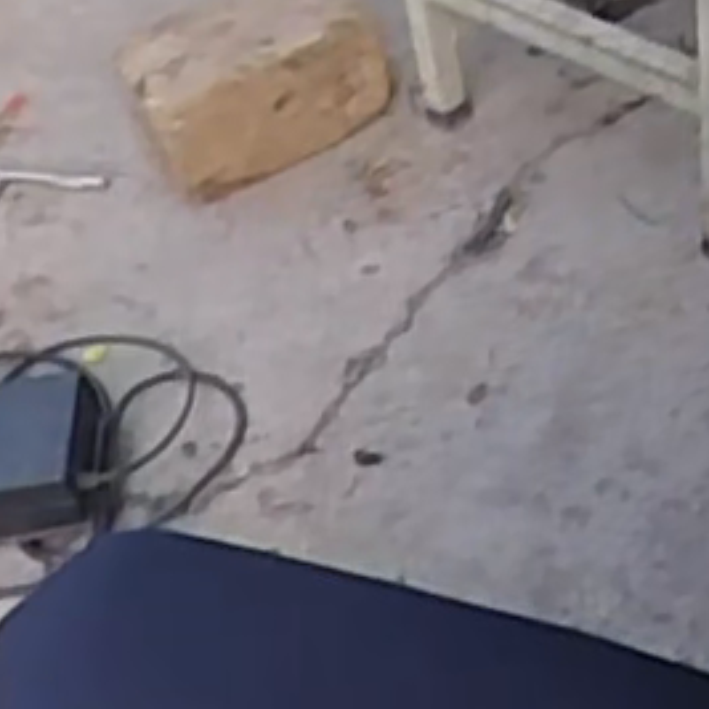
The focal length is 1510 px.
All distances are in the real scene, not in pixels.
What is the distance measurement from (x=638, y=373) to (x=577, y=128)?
0.26m

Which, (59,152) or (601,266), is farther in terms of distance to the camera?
(59,152)

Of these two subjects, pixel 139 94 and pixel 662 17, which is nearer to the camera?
pixel 139 94

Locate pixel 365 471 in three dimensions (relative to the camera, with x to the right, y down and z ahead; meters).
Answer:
(0.007, 0.076, 0.983)

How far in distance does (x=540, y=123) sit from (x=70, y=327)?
1.290ft

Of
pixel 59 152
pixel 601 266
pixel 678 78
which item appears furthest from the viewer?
pixel 59 152

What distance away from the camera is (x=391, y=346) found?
41.60 inches

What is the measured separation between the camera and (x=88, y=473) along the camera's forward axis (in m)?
0.97

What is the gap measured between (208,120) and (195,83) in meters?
0.03

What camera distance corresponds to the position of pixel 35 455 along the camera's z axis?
95.5 cm

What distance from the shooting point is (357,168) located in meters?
1.18

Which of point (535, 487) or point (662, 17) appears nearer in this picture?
point (535, 487)

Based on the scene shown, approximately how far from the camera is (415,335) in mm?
1056

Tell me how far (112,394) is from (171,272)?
0.434 ft

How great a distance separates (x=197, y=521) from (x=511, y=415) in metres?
0.22

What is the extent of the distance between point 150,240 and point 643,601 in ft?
1.60

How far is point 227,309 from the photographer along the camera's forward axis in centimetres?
109.6

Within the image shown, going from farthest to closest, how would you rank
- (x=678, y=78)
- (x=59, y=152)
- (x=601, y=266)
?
(x=59, y=152) > (x=601, y=266) > (x=678, y=78)

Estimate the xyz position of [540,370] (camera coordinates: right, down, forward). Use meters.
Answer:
(0.125, 0.011, 1.010)

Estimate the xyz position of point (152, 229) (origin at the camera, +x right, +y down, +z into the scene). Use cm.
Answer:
(-15.5, -9.6, 117.1)

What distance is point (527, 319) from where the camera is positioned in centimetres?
104.2

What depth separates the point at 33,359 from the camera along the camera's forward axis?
108.5 cm

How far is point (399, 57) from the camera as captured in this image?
1.24 meters
